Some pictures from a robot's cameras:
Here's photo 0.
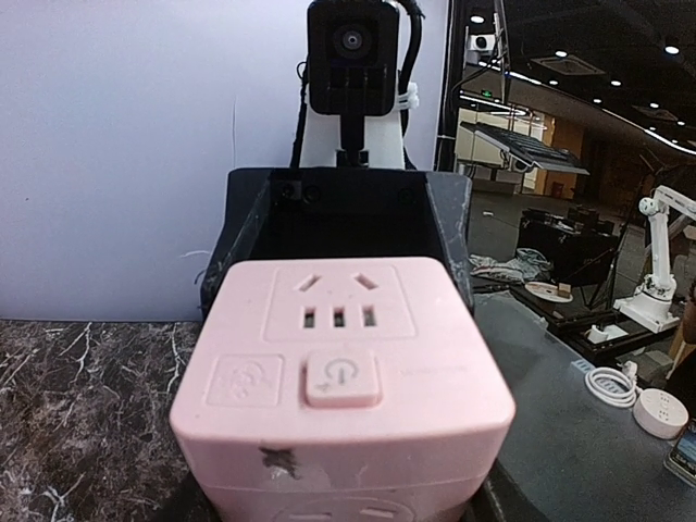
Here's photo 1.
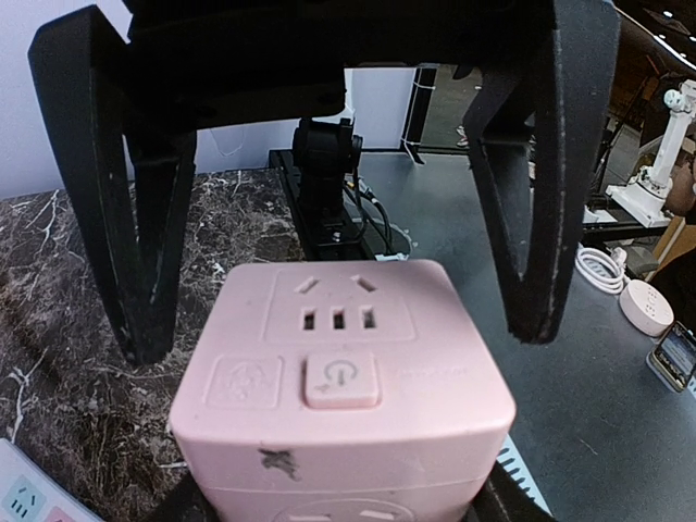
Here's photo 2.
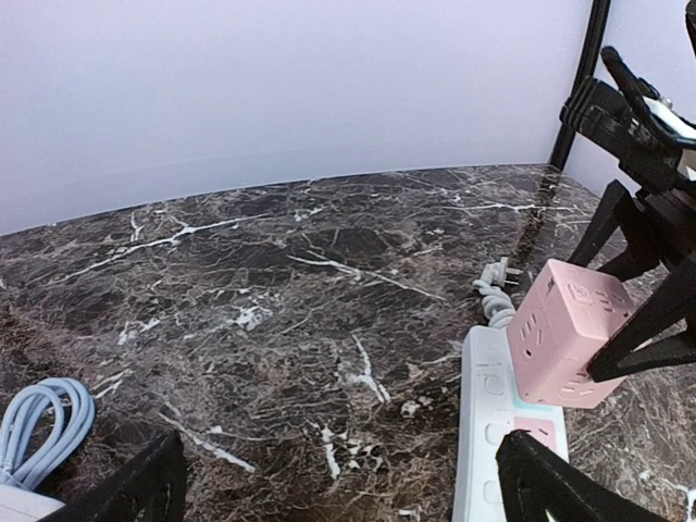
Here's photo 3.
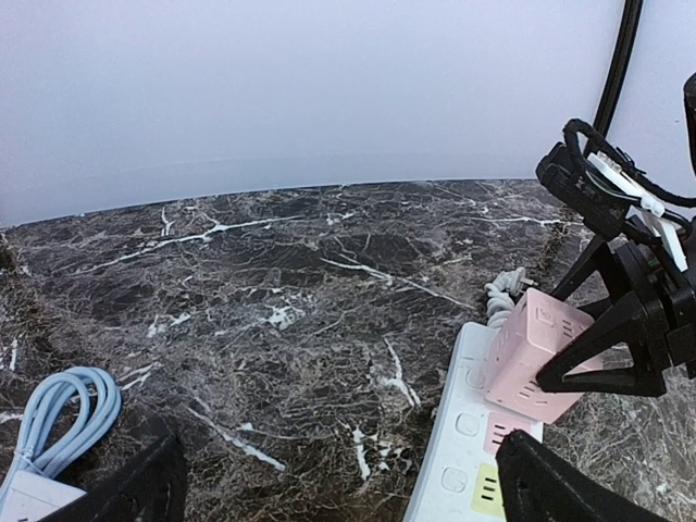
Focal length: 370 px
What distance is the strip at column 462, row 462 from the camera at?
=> 20.2 centimeters.
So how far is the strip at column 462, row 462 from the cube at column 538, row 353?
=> 8.3 centimeters.
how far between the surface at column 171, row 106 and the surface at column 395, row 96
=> 32.2 centimeters.
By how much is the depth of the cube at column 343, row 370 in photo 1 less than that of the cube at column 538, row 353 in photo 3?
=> 12.6 centimeters.
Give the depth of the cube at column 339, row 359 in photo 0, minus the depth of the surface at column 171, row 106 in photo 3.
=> -36.3 centimeters.
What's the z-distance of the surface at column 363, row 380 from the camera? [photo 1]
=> 6.1 centimeters.
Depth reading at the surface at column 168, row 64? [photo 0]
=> 54.8 centimeters.
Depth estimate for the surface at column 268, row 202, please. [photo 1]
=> 55.5 centimeters.
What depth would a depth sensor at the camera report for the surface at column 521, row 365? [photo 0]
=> 58.3 centimeters.
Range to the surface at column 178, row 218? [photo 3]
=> 44.2 centimeters.
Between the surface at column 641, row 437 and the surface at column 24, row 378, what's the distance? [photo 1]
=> 66.8 centimeters.
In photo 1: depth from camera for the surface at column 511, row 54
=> 7.3 centimeters.
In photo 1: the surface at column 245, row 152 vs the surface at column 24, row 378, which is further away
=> The surface at column 245, row 152.
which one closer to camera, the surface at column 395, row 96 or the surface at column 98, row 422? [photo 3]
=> The surface at column 98, row 422.
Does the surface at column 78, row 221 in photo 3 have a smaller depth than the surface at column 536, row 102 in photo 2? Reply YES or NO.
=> YES.
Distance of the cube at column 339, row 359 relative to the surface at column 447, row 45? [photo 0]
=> 77.1 centimeters.
